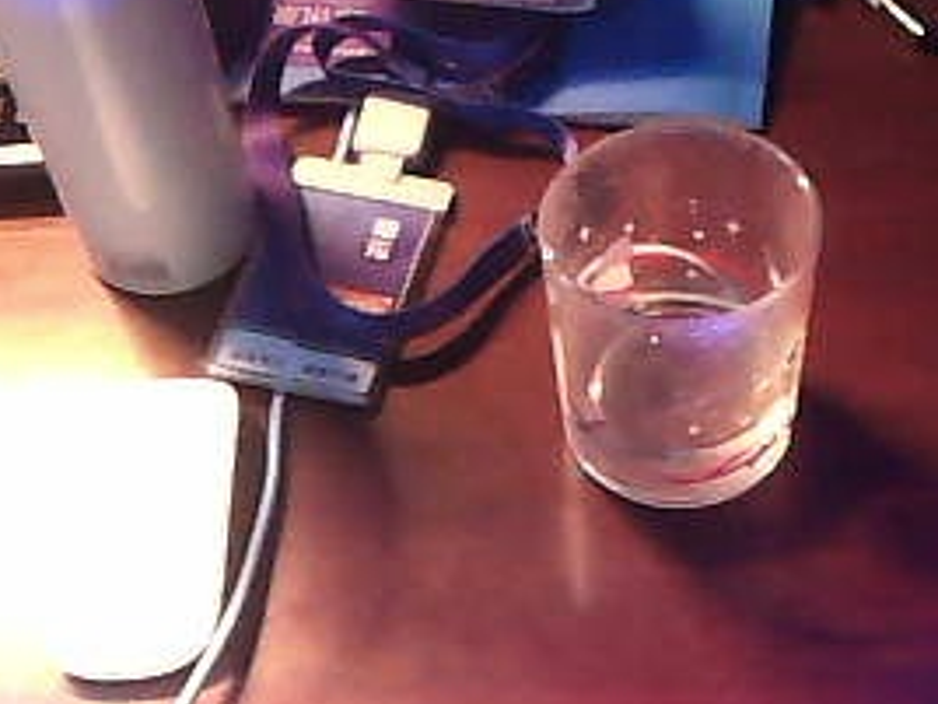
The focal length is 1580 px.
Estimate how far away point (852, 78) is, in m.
0.60
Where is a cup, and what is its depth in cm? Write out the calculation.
Location: (677, 225)
Opposite edges: (679, 120), (679, 506)
Size in the image = 506 - 120 = 386 px
Actual size ≈ 11.5 cm
Depth = focal length · actual size / size in the image = 1580 · 11.5 / 386 = 47.1 cm
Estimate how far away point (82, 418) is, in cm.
52.2
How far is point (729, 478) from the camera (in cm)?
48.8
